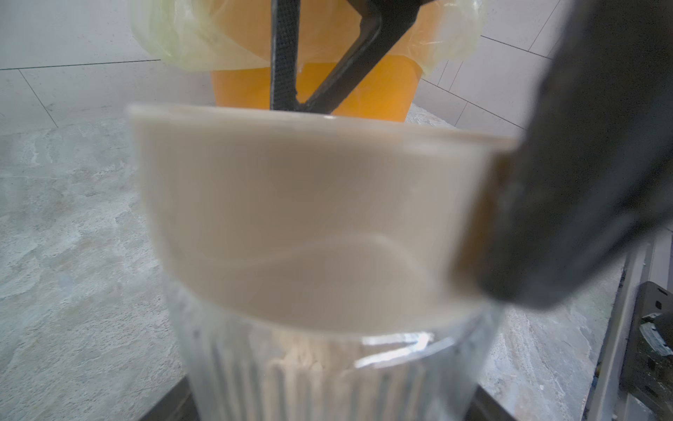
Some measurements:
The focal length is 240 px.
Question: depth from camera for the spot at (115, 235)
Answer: 10.6 in

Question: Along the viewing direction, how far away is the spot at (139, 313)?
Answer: 8.7 in

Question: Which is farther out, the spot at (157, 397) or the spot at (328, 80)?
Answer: the spot at (157, 397)

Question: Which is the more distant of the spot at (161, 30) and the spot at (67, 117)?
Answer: the spot at (67, 117)

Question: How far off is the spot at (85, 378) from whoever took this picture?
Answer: 7.3 in

